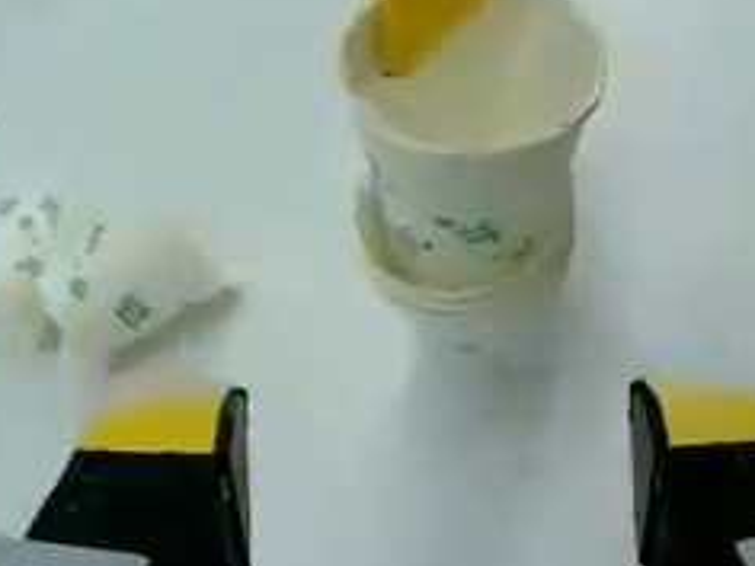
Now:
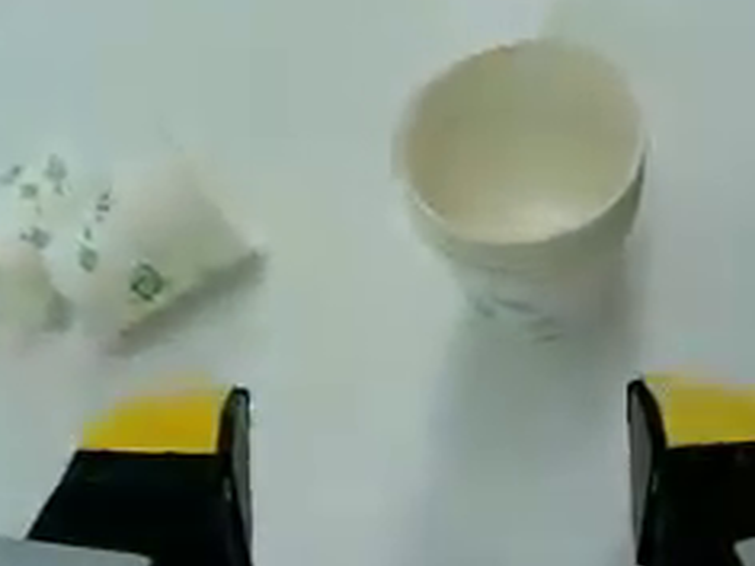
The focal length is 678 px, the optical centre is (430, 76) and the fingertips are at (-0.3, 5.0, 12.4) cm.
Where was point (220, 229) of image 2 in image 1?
[201, 265]
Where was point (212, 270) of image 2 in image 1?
[195, 302]
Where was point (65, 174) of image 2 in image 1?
[59, 209]
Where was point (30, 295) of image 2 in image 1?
[23, 319]
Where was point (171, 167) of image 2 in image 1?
[155, 209]
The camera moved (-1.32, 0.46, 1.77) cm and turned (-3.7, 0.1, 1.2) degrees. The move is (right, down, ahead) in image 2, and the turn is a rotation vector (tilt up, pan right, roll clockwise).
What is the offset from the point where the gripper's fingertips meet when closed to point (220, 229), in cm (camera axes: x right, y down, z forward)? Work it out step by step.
Same point in image 1: (201, 265)
Lens distortion: too large to triangulate
Estimated depth ~ 28.0 cm
Right of the camera ~ -9.2 cm
Down from the camera ~ 6.7 cm
From the fingertips = (right, down, depth) - fingertips = (-9.2, 6.7, 28.0) - (-0.3, 5.0, 12.4) = (-8.9, 1.7, 15.6) cm
If I closed now, would that point be between the fingertips? no
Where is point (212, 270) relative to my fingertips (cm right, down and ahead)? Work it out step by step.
Same point in image 1: (195, 302)
Lens distortion: too large to triangulate
Estimated depth ~ 28.6 cm
Right of the camera ~ -9.8 cm
Down from the camera ~ 8.7 cm
From the fingertips = (right, down, depth) - fingertips = (-9.8, 8.7, 28.6) - (-0.3, 5.0, 12.4) = (-9.5, 3.7, 16.2) cm
If I closed now, would that point be between the fingertips? no
